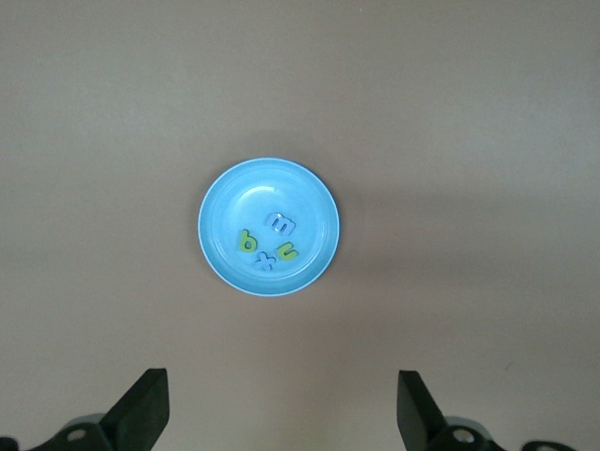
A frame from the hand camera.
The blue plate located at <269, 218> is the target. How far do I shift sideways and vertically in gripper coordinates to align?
left: 4.6 centimetres, up: 6.6 centimetres
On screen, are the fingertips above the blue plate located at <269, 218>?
no
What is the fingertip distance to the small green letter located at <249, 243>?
42.3 centimetres
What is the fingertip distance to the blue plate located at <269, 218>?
42.0 centimetres
